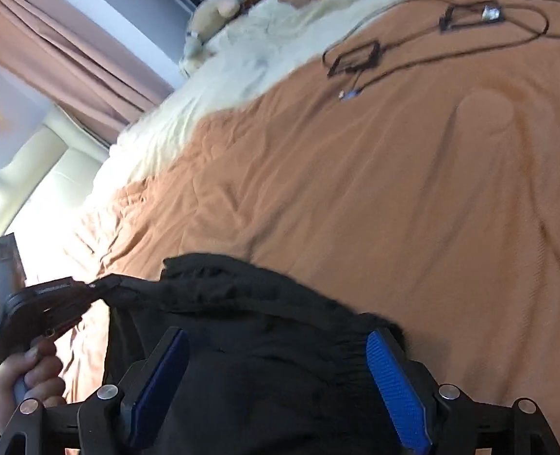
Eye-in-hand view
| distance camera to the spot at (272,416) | 14.8 cm |
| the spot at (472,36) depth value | 24.9 cm |
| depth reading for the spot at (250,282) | 23.6 cm |
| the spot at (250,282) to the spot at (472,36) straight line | 35.5 cm |
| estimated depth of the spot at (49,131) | 125.0 cm |
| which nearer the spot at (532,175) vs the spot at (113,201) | the spot at (532,175) |
